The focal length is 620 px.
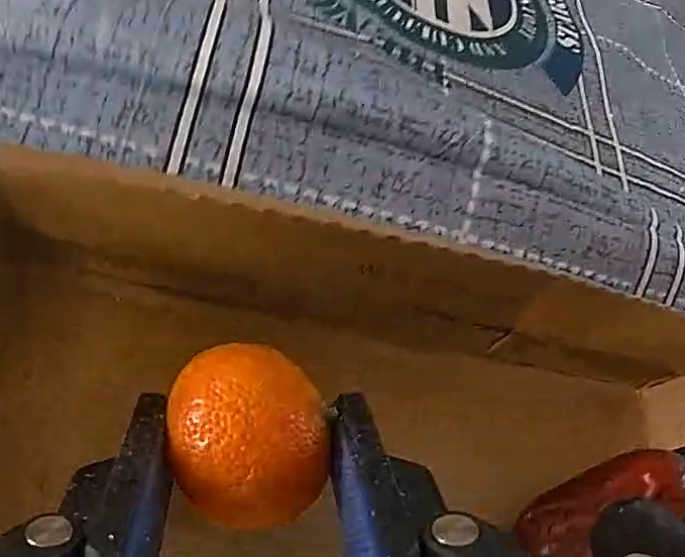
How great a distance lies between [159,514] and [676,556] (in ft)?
0.319

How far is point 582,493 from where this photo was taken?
0.439 ft

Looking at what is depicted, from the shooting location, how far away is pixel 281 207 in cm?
11.4

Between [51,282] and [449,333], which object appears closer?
[51,282]

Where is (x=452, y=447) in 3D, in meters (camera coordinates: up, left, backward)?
(-0.041, -0.028, -0.148)

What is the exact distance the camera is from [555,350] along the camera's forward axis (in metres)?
0.160

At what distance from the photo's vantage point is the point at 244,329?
14.0 cm

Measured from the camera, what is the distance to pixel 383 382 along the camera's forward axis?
149 mm

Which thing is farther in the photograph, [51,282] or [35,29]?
[35,29]

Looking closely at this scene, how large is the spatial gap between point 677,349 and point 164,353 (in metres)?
0.140

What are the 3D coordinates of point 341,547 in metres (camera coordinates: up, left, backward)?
(-0.059, -0.001, -0.128)

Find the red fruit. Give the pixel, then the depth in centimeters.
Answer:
[604, 493], 12.9 centimeters

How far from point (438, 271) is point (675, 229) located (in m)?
0.121

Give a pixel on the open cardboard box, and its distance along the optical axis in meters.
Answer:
(96,217), 0.114 meters

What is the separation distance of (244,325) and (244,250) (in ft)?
0.077

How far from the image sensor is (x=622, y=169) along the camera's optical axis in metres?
0.235

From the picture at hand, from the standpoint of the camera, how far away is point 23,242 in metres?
0.119

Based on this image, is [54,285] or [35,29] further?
[35,29]

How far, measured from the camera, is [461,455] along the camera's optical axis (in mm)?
149
